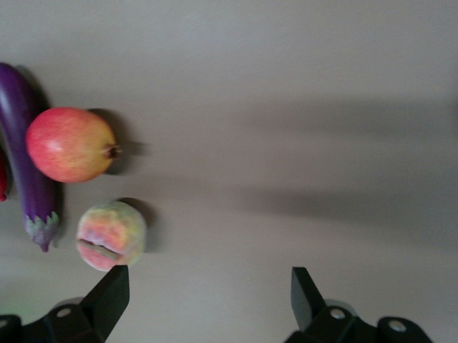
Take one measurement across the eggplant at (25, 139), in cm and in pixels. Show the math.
True size ≈ 23.4 cm
Edge pixels: (11, 66), (47, 250)
Apparent size = √((47 − 11)² + (250 − 66)²) = 187 px
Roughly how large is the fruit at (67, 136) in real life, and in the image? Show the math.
True size ≈ 7.5 cm
Edge pixels: (53, 107), (89, 179)
Apparent size = √((89 − 53)² + (179 − 107)²) = 80 px
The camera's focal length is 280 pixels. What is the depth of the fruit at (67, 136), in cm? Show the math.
Distance from the camera = focal length × true size ÷ apparent size = 280 × 7.5 ÷ 80 = 26.2 cm
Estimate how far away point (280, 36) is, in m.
0.247
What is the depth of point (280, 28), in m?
0.244
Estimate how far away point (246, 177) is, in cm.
30.4
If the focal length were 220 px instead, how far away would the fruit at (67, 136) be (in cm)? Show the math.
Distance from the camera = focal length × true size ÷ apparent size = 220 × 7.5 ÷ 80 = 20.6 cm
